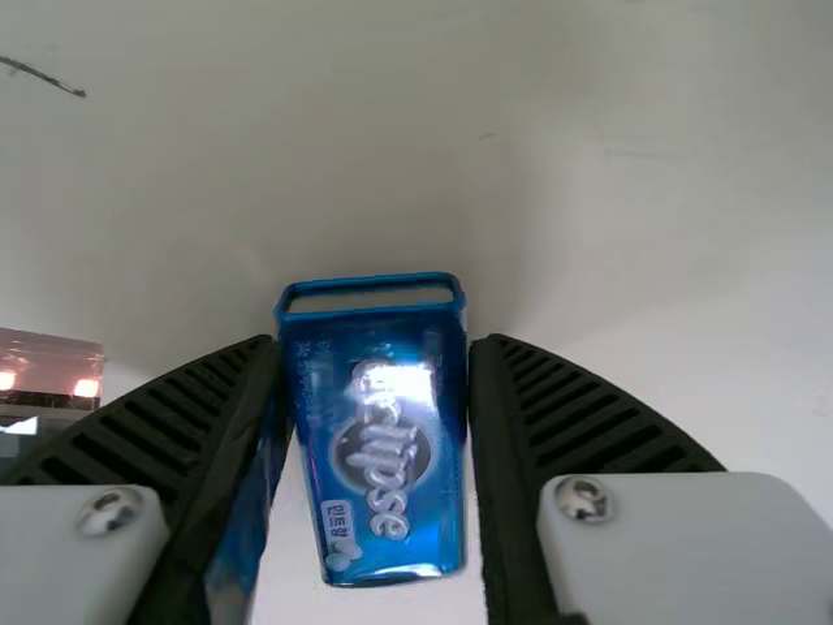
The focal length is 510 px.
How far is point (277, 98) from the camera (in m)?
0.103
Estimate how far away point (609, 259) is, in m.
0.127
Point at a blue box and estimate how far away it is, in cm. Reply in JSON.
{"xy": [374, 345], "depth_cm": 10.6}
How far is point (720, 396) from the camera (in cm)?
14.6
